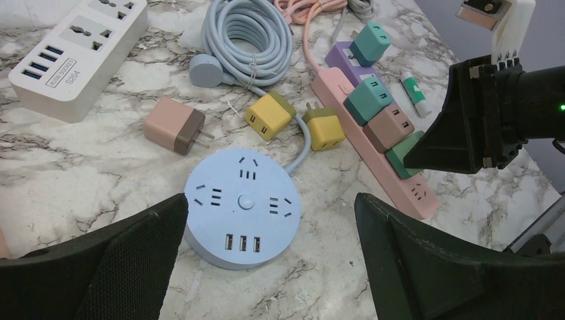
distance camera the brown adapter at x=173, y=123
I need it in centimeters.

about 26.5cm

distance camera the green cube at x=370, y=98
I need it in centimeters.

about 33.6cm

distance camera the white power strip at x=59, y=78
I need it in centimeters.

about 23.7cm

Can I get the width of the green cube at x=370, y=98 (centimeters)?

about 5.0cm

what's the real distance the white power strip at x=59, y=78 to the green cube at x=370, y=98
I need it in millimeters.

about 303mm

